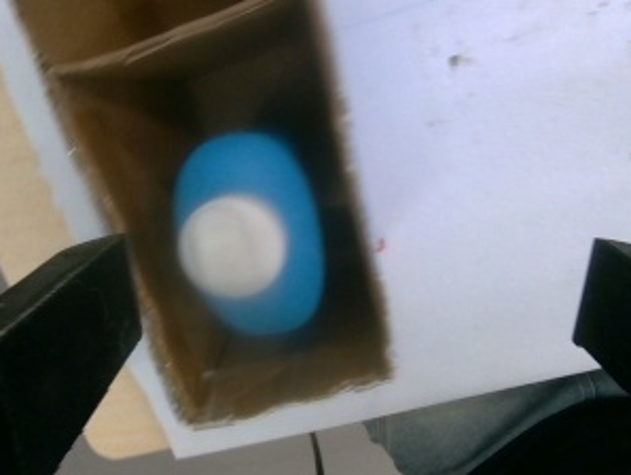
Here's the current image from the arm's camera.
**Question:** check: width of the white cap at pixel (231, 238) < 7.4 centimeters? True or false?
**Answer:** true

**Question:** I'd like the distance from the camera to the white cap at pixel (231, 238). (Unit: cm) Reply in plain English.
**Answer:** 13.6 centimeters.

